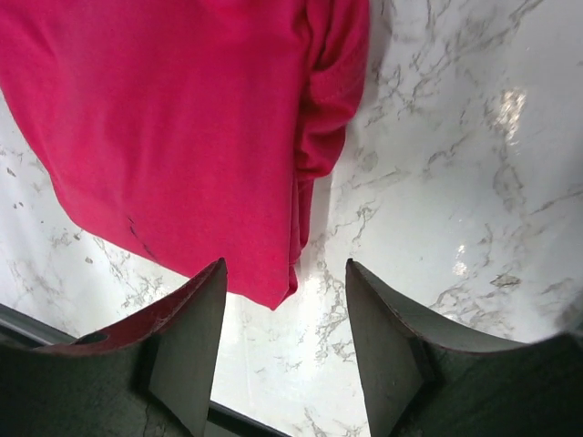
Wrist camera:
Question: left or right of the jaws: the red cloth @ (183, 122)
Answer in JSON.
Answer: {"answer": "left"}

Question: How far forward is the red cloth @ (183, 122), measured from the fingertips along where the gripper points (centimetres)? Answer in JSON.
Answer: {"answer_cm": 6.7}

